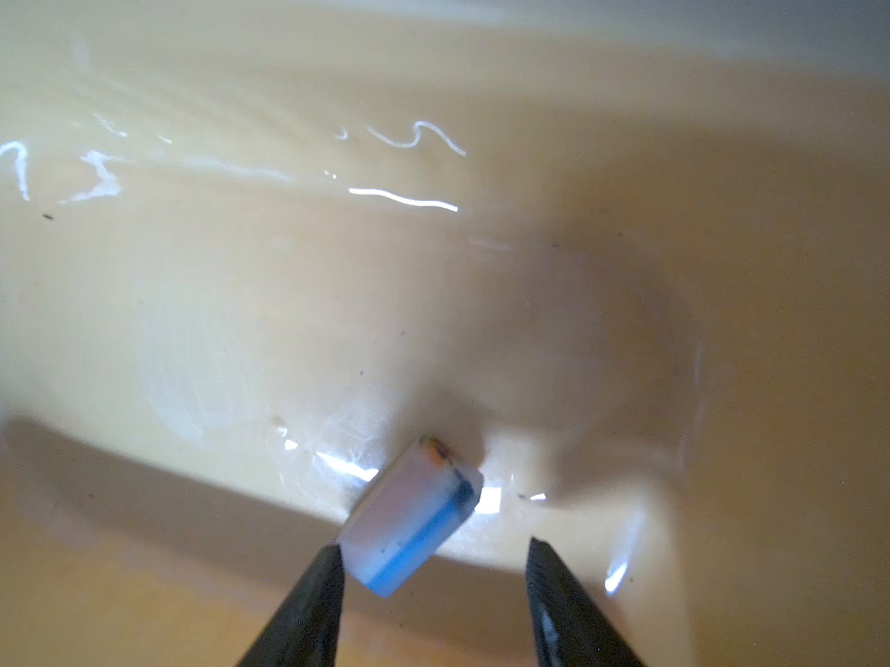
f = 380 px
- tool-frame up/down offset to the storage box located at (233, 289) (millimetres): 53 up
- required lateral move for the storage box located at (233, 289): left
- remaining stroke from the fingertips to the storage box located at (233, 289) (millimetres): 38
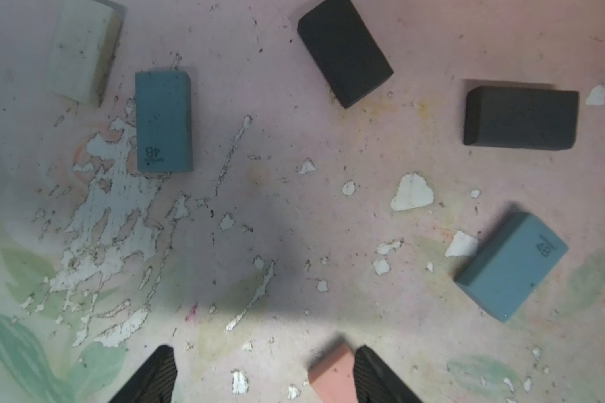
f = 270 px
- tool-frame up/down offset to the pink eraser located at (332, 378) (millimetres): 44 down
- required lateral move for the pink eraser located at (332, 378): right
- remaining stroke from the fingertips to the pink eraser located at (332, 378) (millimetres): 13
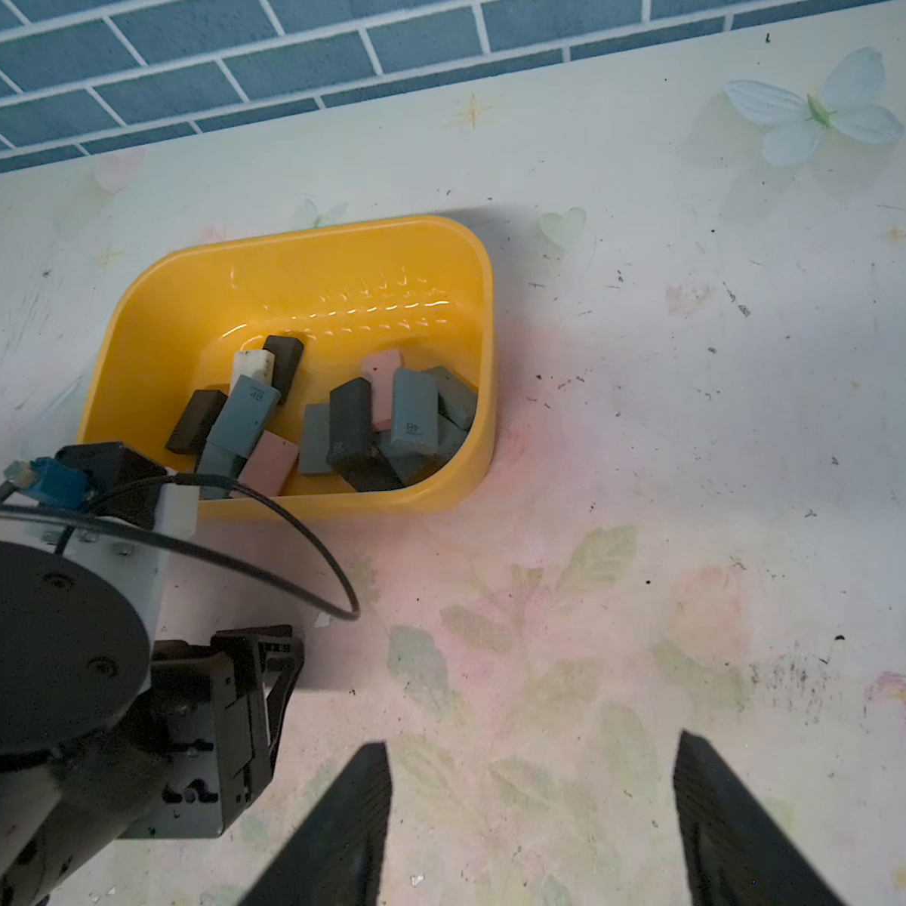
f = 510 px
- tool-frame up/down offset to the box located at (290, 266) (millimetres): 49 up
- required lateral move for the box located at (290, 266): left
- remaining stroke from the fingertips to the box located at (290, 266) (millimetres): 291
